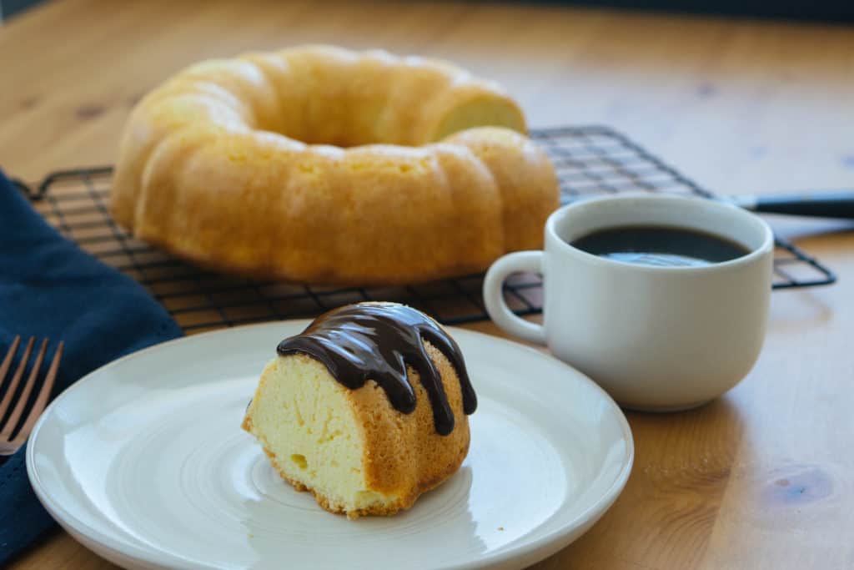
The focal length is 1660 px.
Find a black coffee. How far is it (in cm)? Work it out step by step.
Position in the image: (660, 246)
Edge pixels: (573, 241), (749, 251)
Span in pixels = √((749 - 573)² + (251 - 241)²) = 176 px
True span ≈ 7.5 cm
Depth = focal length × true span / span in pixels = 1660 × 7.5 / 176 = 70.7 cm
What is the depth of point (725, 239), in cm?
71.1
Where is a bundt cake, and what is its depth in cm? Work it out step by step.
Position in the image: (333, 169)
Edge pixels: (118, 158), (555, 179)
Span in pixels = √((555 - 118)² + (179 - 158)²) = 438 px
True span ≈ 21.0 cm
Depth = focal length × true span / span in pixels = 1660 × 21.0 / 438 = 79.6 cm
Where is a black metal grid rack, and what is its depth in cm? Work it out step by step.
Position in the image: (293, 300)
Edge pixels: (66, 234), (813, 258)
Span in pixels = √((813 - 66)² + (258 - 234)²) = 747 px
True span ≈ 38.1 cm
Depth = focal length × true span / span in pixels = 1660 × 38.1 / 747 = 84.7 cm
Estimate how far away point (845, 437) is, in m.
0.683
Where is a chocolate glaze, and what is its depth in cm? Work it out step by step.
Position in the image: (385, 354)
Edge pixels: (310, 325), (474, 391)
Span in pixels = √((474 - 310)² + (391 - 325)²) = 177 px
True span ≈ 6.6 cm
Depth = focal length × true span / span in pixels = 1660 × 6.6 / 177 = 61.9 cm
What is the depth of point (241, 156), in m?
0.786
